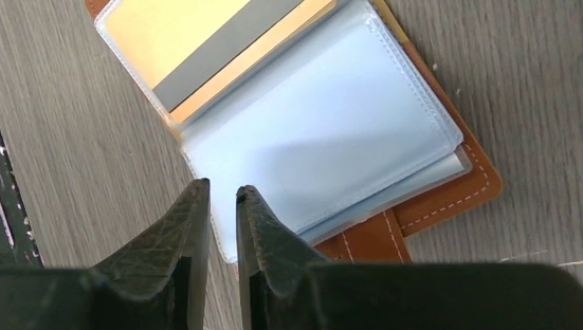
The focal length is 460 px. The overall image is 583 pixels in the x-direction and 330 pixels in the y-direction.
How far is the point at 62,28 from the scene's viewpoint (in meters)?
0.205

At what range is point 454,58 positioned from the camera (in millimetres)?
165

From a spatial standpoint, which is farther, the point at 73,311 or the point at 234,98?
the point at 234,98

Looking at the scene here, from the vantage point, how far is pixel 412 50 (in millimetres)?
160

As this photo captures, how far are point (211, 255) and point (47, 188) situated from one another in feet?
0.338

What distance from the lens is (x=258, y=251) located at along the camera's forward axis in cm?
9.0

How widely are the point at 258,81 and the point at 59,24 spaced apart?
0.360 feet

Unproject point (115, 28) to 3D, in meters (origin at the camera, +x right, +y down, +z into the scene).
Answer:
(-0.073, -0.057, 0.180)

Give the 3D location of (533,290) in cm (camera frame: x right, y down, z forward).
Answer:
(1.8, 0.9, 3.7)

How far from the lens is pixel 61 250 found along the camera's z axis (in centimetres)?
25.1

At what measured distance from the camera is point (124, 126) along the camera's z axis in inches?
8.38

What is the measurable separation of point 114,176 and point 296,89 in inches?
4.39

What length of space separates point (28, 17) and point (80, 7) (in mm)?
35

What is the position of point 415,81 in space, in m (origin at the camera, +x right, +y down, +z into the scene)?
(0.040, -0.028, 0.156)

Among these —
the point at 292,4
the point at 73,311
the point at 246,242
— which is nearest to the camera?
the point at 73,311

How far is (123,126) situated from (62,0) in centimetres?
6.6

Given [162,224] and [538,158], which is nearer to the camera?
[162,224]

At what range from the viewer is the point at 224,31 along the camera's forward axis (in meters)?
0.170

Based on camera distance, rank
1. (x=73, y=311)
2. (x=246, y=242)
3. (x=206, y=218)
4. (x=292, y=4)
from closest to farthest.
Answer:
1. (x=73, y=311)
2. (x=246, y=242)
3. (x=206, y=218)
4. (x=292, y=4)

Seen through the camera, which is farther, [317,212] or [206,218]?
[317,212]

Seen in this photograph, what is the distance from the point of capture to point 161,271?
7.8 centimetres

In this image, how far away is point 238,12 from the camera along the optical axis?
0.166 metres

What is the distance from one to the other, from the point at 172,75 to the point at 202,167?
0.132ft
